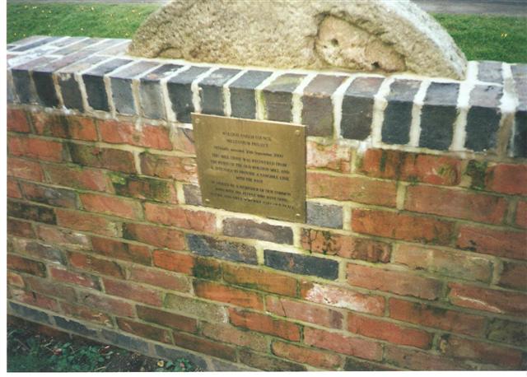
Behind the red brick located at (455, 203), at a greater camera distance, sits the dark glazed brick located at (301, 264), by 0.22m.
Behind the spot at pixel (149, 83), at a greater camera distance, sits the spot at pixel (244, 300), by 0.27m.
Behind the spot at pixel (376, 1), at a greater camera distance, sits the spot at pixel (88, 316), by 0.61m.
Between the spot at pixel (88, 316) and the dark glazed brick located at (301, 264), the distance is 0.80m.
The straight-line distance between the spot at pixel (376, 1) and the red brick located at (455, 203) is 0.47m.
